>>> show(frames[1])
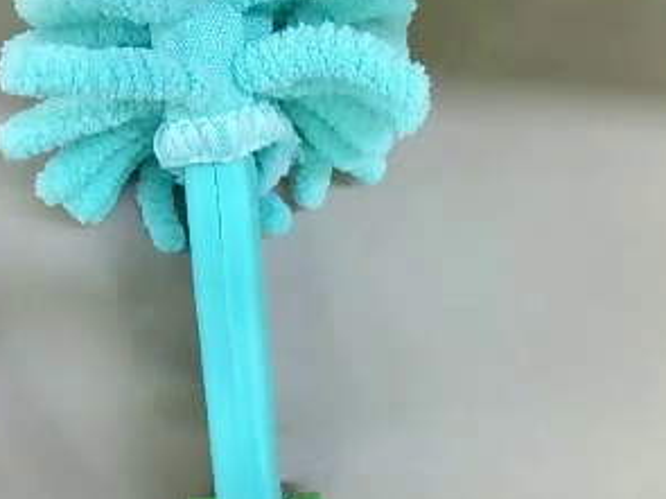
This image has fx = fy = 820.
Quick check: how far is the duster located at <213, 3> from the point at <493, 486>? 0.121 metres.
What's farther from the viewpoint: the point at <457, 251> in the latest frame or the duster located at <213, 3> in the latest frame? The point at <457, 251> in the latest frame.
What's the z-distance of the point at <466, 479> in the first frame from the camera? 0.174 metres.
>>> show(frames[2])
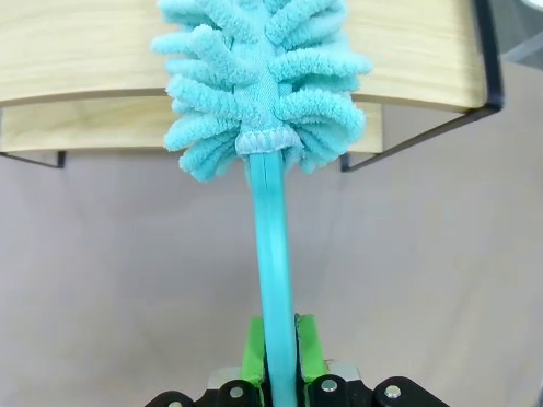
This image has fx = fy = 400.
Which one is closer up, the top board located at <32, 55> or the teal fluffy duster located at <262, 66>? The teal fluffy duster.
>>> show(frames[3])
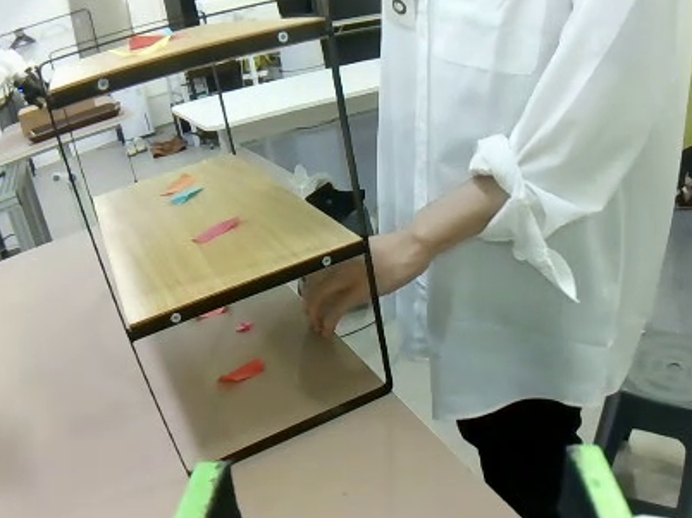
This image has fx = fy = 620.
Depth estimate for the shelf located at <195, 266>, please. 0.520 metres.
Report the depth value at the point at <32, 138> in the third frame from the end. 0.110 metres.
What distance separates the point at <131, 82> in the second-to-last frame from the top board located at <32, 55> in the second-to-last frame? 0.066 metres.
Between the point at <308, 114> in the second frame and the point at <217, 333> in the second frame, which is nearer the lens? The point at <308, 114> in the second frame.
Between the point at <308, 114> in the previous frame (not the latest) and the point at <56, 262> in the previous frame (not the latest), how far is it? 0.520 metres.
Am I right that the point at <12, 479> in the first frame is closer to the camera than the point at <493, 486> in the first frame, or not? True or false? True.
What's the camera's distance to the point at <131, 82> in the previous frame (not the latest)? 0.181 metres.
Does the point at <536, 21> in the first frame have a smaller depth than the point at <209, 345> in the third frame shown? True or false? True.
